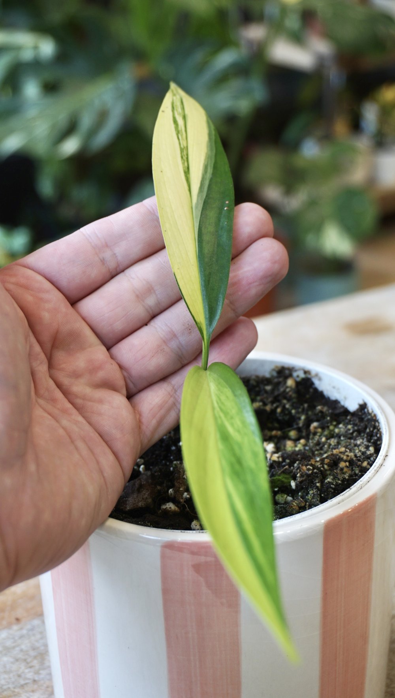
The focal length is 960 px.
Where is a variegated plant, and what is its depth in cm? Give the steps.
Position in the image: (215, 385)
Edges: (173, 83), (290, 653)
Size in pixels = √((290 − 173)² + (653 − 83)²) = 582 px
True size ≈ 21.7 cm
Depth = focal length × true size ÷ size in pixels = 960 × 21.7 ÷ 582 = 35.8 cm
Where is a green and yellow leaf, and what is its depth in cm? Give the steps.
Position in the image: (232, 484)
Edges: (199, 367), (289, 656)
Size in pixels = √((289 − 199)² + (656 − 367)²) = 303 px
True size ≈ 9.9 cm
Depth = focal length × true size ÷ size in pixels = 960 × 9.9 ÷ 303 = 31.4 cm
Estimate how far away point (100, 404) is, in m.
0.40
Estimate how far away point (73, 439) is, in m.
0.37
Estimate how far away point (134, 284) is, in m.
0.43
